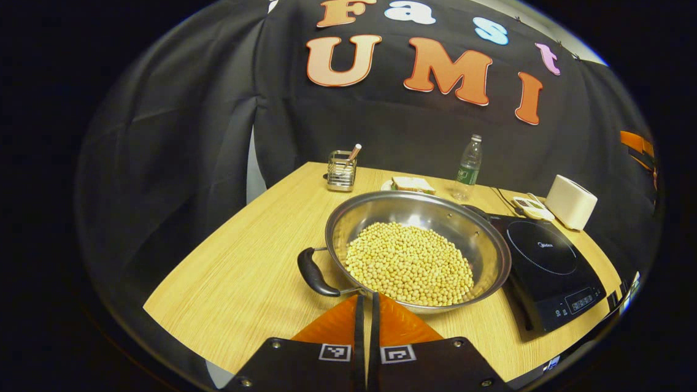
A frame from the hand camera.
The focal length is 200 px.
depth reading for the spot at pixel (302,157)	87.3 centimeters
the wooden table @ (243,272) distance from lens	24.0 centimeters
the small divided dish @ (531,207) depth	44.4 centimeters
point-to-point distance the wide steel pot @ (485,238)–the spot at pixel (227,284)	39.8 centimeters
closer to camera (the wide steel pot @ (485,238) vs the spot at pixel (496,316))	the spot at pixel (496,316)
